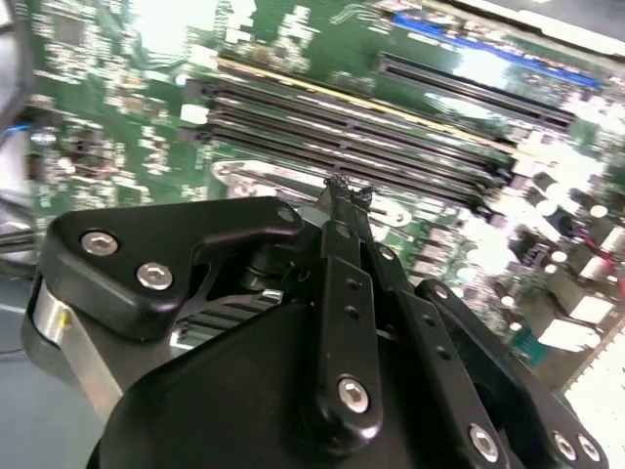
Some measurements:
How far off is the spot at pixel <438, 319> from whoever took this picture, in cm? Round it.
9 cm
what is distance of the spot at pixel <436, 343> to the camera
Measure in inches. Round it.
3 in
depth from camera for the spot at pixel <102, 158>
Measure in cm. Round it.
19 cm
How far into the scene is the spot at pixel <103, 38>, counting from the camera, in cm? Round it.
17 cm
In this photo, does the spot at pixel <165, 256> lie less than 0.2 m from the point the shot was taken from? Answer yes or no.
yes
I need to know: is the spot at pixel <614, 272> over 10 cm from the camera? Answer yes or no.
yes
